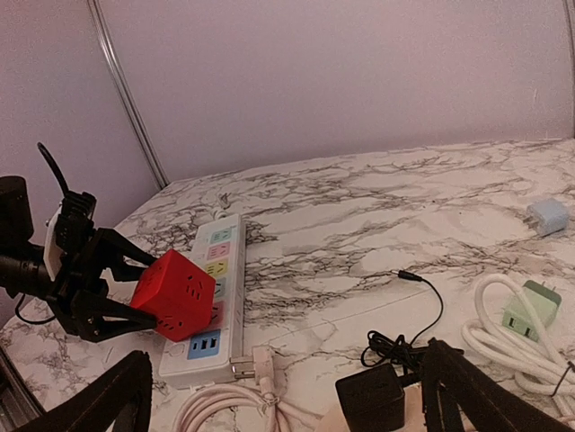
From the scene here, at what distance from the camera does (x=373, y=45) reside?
22.02 inches

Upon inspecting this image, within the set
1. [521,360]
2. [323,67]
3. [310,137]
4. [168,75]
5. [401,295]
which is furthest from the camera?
[168,75]

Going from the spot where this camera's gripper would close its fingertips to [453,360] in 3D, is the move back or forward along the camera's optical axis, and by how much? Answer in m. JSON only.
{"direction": "back", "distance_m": 0.017}

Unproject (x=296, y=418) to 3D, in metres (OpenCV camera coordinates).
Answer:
(0.013, 0.164, 0.212)

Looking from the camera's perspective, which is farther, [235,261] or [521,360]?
[235,261]

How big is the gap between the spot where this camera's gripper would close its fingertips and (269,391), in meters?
0.158

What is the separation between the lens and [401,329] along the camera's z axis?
10.11 inches

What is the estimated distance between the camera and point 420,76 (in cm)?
55.2

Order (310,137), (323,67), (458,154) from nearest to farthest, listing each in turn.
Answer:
(458,154), (323,67), (310,137)

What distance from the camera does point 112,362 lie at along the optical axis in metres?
0.322

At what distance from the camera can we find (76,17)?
0.703 meters

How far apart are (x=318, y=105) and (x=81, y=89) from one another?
703 millimetres

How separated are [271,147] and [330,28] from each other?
0.335 meters

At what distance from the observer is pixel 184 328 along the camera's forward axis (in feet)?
0.870

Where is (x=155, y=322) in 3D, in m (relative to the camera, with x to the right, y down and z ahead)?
(-0.114, 0.099, 0.256)

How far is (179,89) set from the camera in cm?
81.1

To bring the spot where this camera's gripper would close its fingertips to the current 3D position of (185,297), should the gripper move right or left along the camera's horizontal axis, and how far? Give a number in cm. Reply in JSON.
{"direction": "left", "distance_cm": 8.6}

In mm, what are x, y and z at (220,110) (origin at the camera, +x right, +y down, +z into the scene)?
(-160, -277, 793)

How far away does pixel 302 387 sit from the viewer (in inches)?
9.36

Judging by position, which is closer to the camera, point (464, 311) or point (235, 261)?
point (464, 311)

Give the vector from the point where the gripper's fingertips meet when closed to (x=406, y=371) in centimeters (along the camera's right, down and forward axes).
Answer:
(10.1, 7.5, 12.1)

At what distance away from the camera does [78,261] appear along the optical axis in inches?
9.97

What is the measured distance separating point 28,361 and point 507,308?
0.646 meters

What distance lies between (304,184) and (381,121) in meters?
0.227

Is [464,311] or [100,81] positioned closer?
[464,311]

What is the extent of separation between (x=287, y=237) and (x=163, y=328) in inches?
9.62

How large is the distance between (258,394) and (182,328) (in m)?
0.092
